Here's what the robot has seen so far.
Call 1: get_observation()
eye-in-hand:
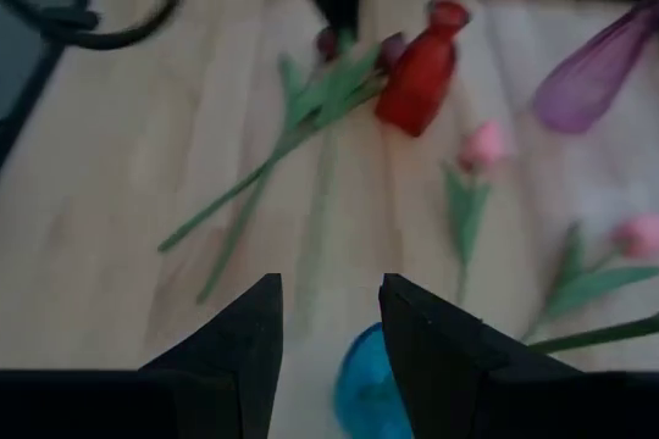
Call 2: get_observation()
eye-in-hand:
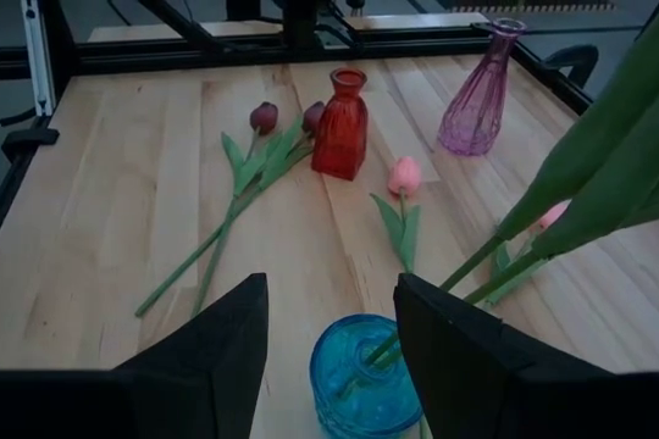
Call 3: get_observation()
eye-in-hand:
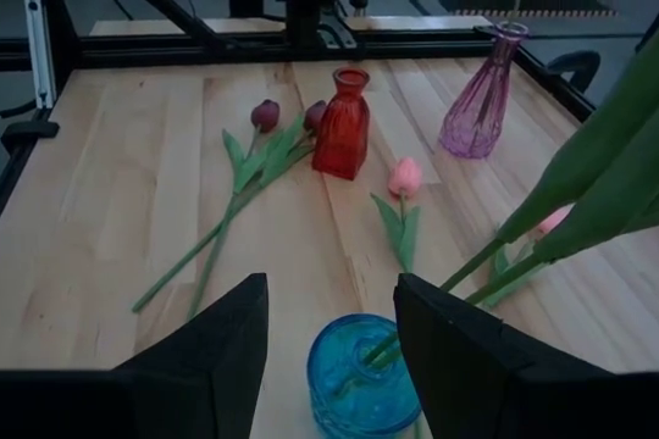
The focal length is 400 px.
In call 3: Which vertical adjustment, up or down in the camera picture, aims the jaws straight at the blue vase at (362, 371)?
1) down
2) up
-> 1)
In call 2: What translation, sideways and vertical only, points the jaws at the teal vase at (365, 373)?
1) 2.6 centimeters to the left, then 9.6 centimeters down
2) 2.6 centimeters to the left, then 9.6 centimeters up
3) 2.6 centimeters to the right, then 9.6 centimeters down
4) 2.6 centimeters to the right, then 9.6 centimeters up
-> 3)
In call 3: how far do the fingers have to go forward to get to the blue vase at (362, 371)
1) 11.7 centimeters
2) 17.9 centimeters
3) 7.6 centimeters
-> 3)
